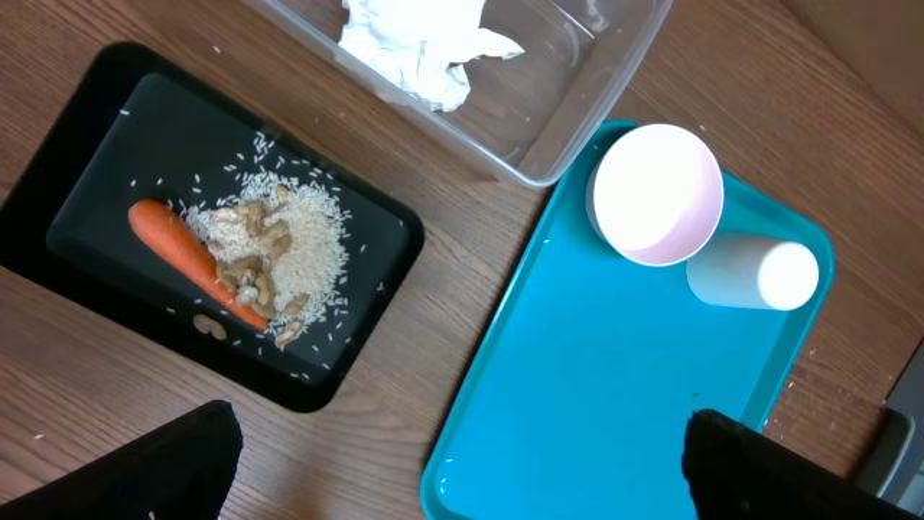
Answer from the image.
Prompt: In the left-right direction, how far is the small white cup at (752, 272) from the fingers? (Unit: inches) Return JSON. Count left as positive.
Response: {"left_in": -9.4}

Prompt: Tell me the sideways distance I'd have to cover to line up with the teal tray at (611, 354). (Unit: inches) Return JSON. Use signs: + is left.
Response: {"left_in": -5.6}

Prompt: For a straight-on approach to the black tray at (149, 127), what lateral and vertical repositioning does the gripper need first? (Unit: inches) Return JSON. Count left and down as positive.
Response: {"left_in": 9.9, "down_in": -0.2}

Prompt: Give the along-axis distance from the fingertip plane to the small white cup at (752, 272). (Unit: inches) Return JSON.
Response: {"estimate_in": 10.8}

